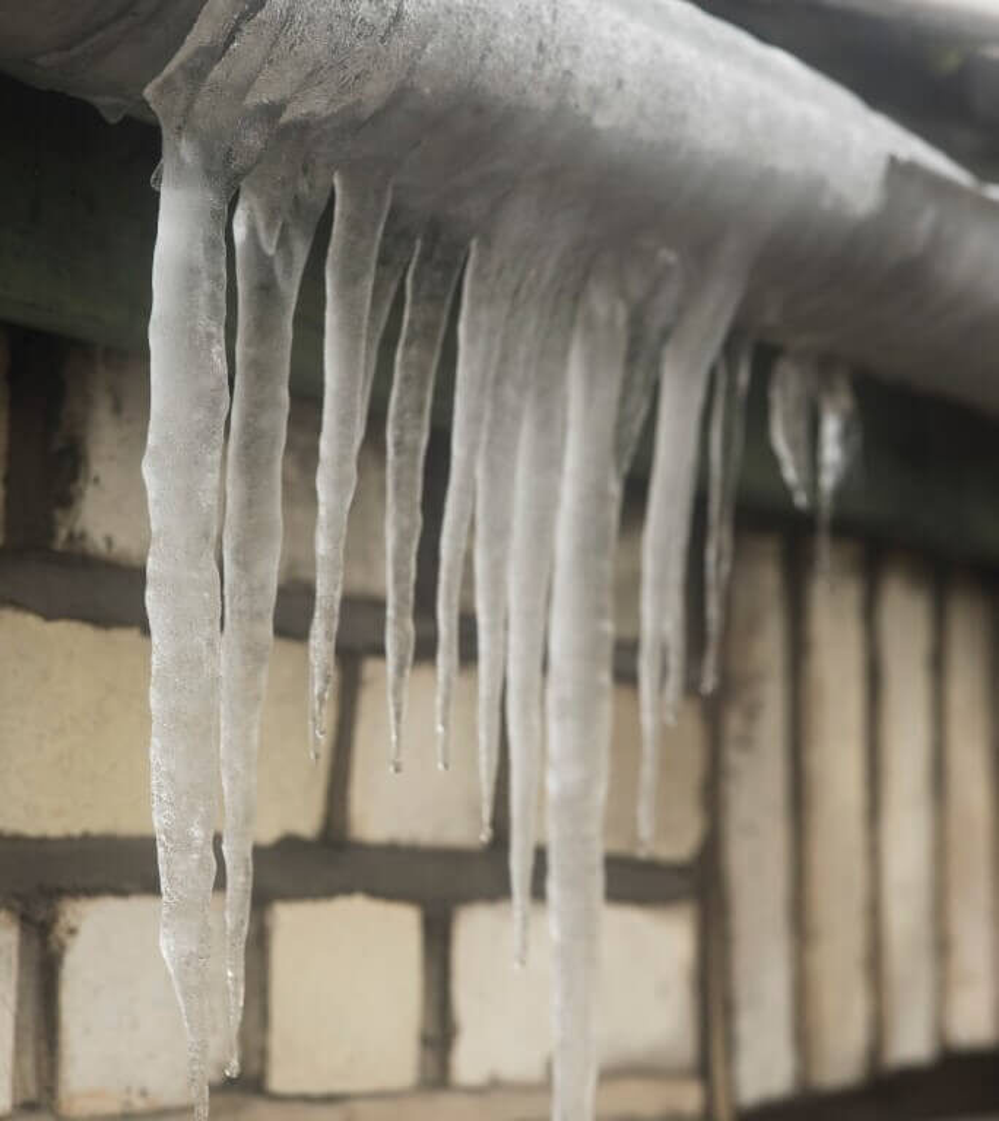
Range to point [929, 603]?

The depth is 112.8 cm.

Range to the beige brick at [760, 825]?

The depth is 101.5 cm.

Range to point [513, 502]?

The depth is 82.4 cm.

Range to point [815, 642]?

The depth is 105.5 cm.

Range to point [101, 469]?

The depth is 80.4 cm.

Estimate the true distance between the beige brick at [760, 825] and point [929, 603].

My estimate is 17.6 cm.

